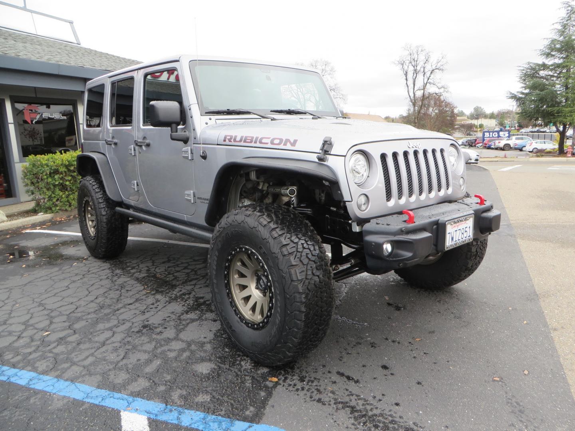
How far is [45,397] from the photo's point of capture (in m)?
2.43

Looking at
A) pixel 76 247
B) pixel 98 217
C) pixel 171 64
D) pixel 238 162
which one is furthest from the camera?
pixel 76 247

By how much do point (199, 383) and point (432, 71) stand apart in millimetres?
45023

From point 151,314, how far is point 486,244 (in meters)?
2.95

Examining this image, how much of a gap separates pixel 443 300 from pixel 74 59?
34.9 feet

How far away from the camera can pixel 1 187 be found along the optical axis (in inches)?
365

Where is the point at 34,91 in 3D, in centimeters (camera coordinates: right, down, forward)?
(-594, -292, 955)

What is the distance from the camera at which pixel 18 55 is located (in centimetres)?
859

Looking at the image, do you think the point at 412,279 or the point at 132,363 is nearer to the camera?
the point at 132,363

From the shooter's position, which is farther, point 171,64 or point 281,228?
point 171,64

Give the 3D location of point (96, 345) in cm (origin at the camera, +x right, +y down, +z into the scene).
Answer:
(-142, 97, 303)

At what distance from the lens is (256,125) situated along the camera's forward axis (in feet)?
9.80

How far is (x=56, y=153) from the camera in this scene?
8.74m

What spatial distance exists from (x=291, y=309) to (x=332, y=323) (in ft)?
3.66

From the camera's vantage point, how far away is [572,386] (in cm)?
245

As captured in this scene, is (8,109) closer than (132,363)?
No

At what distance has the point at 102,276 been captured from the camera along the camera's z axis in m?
4.51

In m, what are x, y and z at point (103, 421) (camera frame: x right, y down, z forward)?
(-1.01, 1.12, 2.22)

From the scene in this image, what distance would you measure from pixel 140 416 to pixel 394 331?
6.28 feet

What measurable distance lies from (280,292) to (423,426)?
103 cm

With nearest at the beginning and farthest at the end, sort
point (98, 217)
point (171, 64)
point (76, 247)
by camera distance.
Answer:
point (171, 64)
point (98, 217)
point (76, 247)

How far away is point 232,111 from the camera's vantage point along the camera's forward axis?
10.9 feet

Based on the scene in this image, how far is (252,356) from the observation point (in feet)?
8.71
